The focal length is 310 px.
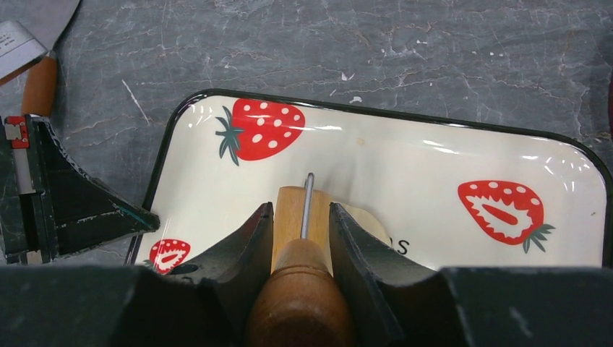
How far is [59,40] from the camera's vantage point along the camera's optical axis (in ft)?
1.219

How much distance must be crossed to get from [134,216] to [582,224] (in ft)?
1.122

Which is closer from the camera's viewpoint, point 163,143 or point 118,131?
point 163,143

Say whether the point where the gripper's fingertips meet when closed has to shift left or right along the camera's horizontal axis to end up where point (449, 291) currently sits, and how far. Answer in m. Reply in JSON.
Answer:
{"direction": "right", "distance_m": 0.016}

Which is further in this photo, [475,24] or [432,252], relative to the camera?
[475,24]

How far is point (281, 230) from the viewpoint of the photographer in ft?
0.646

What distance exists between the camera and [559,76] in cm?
24.6

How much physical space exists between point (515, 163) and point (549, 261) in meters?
0.073

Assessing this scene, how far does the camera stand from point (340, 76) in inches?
11.25

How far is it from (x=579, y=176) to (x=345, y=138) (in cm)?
17.0

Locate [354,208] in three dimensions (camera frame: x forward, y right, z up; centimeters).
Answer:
(25.2, 4.0, -2.7)

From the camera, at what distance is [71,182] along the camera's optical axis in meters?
0.223

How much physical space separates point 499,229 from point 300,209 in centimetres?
15.0

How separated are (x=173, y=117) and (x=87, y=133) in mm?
116

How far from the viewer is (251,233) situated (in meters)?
0.104

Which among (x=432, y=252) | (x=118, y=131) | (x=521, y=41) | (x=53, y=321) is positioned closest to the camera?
(x=53, y=321)

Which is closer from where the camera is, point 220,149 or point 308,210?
point 308,210

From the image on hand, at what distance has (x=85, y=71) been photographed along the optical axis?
0.353m

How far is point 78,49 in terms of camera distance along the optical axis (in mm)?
362

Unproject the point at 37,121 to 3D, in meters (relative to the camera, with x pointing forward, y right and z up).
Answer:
(0.204, -0.176, 0.035)

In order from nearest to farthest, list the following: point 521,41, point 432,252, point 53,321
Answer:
point 53,321 < point 432,252 < point 521,41

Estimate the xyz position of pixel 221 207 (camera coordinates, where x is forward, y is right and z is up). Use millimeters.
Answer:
(280, -75, -29)

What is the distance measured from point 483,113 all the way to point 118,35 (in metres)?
0.389

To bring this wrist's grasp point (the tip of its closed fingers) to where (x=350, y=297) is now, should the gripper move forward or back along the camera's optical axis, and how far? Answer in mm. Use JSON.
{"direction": "back", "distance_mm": 73}

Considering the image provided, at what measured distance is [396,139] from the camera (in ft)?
0.846

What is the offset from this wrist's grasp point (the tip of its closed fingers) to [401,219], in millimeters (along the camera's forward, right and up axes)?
(97, 77, -18)

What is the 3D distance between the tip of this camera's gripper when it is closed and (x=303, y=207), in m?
0.055
